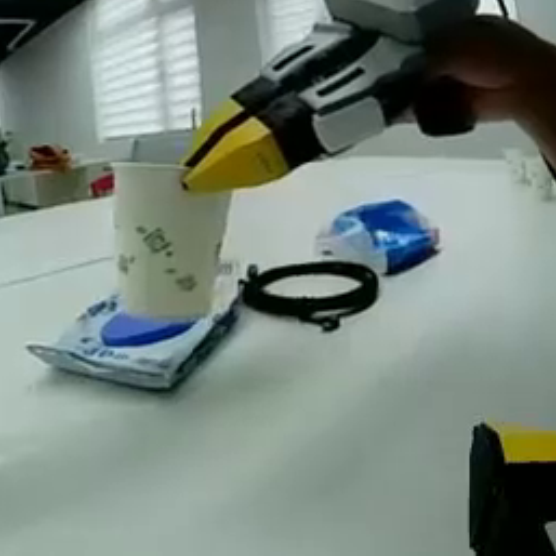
How much is the width of the paper cup at column 171, row 230?

~5.5 centimeters

In this picture, how far from the camera is the blue plastic packet at column 388, row 236?

~47.9 centimeters

What's the range from the camera to the paper cup at column 171, row 230?

~22.6 centimeters

